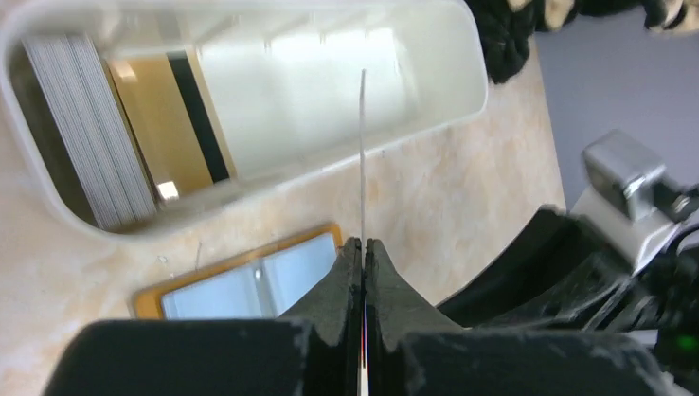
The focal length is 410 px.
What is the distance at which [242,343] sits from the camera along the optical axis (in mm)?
33

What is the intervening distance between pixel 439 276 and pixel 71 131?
357mm

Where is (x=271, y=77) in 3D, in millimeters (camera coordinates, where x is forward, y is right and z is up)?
(310, -59, 91)

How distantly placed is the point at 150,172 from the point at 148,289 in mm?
70

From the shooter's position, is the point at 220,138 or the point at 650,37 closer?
the point at 220,138

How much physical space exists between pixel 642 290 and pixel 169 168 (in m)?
0.30

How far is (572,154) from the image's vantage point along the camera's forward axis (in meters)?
0.69

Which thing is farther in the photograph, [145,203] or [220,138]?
[220,138]

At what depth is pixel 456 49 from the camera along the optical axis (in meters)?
0.37

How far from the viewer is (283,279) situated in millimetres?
306

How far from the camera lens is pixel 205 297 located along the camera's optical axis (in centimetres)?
26.5

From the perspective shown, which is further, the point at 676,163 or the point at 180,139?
the point at 676,163

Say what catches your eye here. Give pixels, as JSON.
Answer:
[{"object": "thin card", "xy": [362, 159]}]

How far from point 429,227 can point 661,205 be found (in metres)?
0.23

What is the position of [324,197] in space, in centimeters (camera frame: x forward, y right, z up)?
(33.9, -2.0, 0.0)

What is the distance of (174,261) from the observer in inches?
10.20

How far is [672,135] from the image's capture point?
0.61m

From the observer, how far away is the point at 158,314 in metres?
0.25
